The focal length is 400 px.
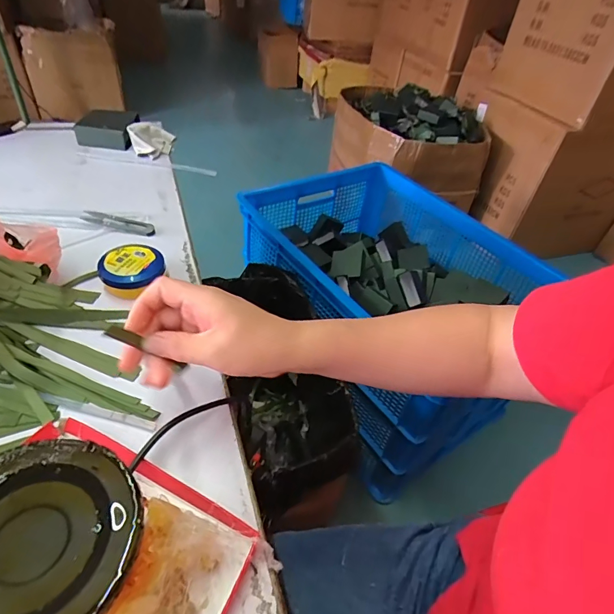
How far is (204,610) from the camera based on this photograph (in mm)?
269

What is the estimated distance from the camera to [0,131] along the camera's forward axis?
729mm

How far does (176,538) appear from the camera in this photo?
0.837ft

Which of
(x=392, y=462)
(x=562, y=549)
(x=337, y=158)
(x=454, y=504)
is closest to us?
(x=562, y=549)

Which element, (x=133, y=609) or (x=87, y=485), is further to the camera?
(x=87, y=485)

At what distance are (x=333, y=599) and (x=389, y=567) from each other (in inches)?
2.49

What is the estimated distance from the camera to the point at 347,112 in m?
1.643

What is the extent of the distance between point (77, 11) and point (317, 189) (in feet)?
5.984

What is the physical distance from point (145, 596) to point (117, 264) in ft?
1.138

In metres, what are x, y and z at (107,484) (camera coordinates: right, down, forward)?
(-0.123, 0.109, 0.248)

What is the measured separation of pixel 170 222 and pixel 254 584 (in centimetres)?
47.1

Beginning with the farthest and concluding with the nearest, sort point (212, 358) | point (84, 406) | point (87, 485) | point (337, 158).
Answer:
1. point (337, 158)
2. point (84, 406)
3. point (212, 358)
4. point (87, 485)

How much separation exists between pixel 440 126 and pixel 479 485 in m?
1.342

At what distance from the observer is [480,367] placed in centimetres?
36.2

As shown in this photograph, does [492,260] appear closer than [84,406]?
No

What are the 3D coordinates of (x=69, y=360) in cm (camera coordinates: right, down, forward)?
(-23.9, 5.4, 40.5)

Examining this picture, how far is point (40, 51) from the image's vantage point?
2.088m

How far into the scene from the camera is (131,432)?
1.170 feet

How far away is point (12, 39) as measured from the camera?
1988 mm

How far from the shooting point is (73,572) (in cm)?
21.7

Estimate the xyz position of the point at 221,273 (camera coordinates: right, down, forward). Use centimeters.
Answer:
(-61.6, -23.9, 292.1)

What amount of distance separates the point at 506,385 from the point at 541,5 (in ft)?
6.524

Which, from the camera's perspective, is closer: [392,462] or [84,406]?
[84,406]
